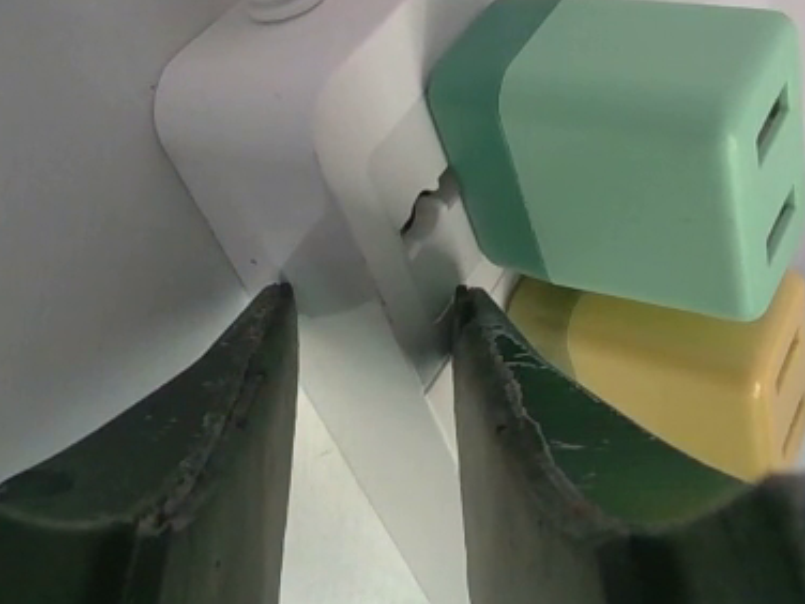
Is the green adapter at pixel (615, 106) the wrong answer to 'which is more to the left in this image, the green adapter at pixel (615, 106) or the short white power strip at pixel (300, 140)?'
yes
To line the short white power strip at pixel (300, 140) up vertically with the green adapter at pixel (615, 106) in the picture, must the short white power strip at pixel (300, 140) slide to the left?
no
